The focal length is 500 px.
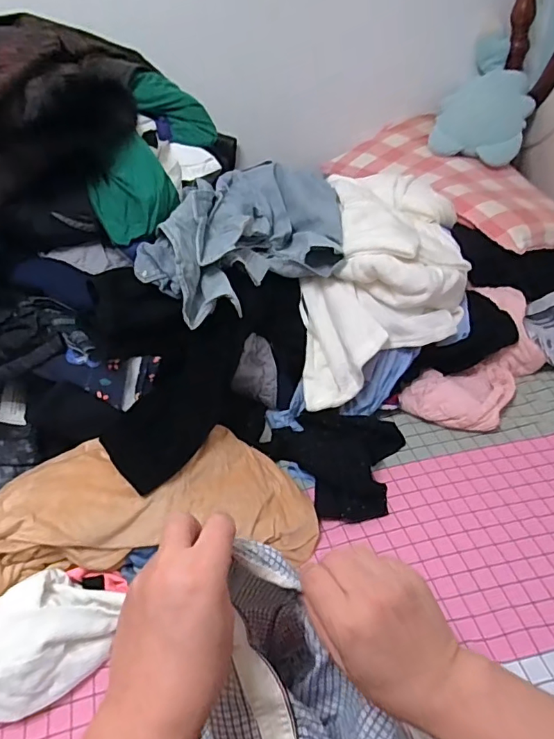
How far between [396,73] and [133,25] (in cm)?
90.0

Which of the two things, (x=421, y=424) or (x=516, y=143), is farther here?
(x=516, y=143)

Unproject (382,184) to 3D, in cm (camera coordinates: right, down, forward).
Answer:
(26.3, -46.3, 124.2)

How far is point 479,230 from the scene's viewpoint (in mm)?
1195

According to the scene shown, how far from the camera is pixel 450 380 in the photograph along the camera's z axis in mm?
1015

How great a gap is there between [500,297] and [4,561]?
3.449ft

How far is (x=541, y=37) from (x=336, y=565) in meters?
1.846

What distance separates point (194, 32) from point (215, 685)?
194.5 cm

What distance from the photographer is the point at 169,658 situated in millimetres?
296

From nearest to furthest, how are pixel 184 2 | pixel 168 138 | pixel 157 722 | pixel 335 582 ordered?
pixel 157 722, pixel 335 582, pixel 168 138, pixel 184 2

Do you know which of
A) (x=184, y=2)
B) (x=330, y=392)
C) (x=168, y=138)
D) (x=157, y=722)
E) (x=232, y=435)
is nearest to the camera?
(x=157, y=722)

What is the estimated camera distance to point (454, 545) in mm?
789

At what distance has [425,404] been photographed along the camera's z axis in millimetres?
1000

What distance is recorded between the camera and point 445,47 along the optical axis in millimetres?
1491

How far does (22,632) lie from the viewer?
64.0 centimetres

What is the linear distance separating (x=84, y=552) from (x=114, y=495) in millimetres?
91

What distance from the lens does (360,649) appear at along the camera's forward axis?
0.334 metres

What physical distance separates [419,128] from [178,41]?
0.885m

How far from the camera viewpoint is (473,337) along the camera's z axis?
1.011 metres

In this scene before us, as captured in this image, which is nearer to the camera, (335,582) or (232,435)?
(335,582)

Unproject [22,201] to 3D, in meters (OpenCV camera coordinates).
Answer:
(-0.400, -0.265, 0.780)

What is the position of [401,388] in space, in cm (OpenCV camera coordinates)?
(26.0, 4.0, 103.4)
